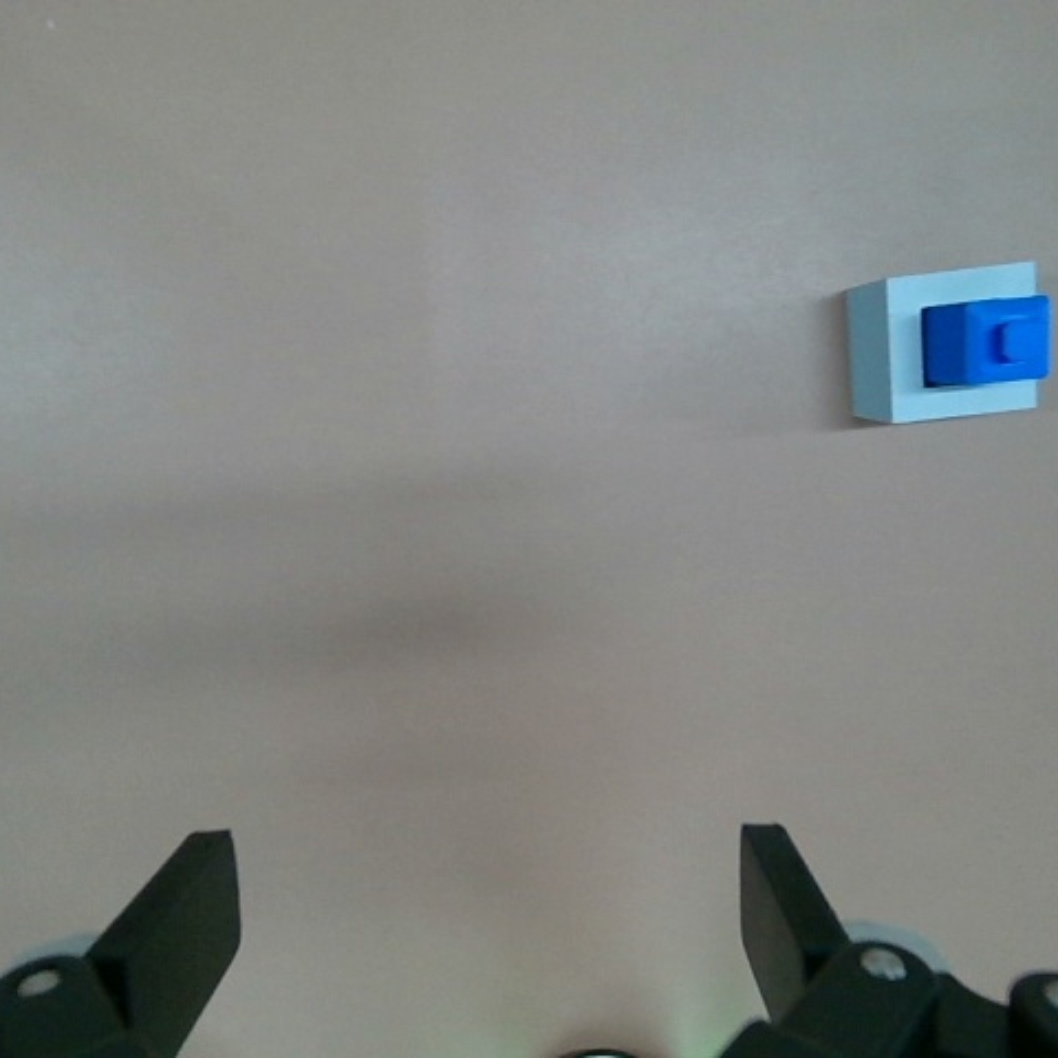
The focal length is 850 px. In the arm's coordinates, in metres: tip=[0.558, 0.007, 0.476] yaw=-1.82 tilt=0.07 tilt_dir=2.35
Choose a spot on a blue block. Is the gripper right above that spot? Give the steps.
Blue block: pixel (977, 342)
Going straight down, the gripper lands at: (563, 479)
Gap right in the image ≈ 0.240 m
Gap up in the image ≈ 0.091 m
Image right, in the arm's axes = (cos(yaw), sin(yaw)) = (cos(-1.82), sin(-1.82)) = (-0.247, -0.969)
Image up, in the arm's axes = (-sin(yaw), cos(yaw)) = (0.969, -0.247)
Move = gap right * image right + gap up * image up = 0.240 * (-0.247, -0.969) + 0.091 * (0.969, -0.247) = (0.029, -0.255) m
New position = tip + move = (0.558, 0.007) + (0.029, -0.255) = (0.587, -0.248) m
Distance to move = sqrt(0.029^2 + (-0.255)^2) = 0.257 m
Lined up (within 0.02 m)? 0.257 >= 0.02, so no
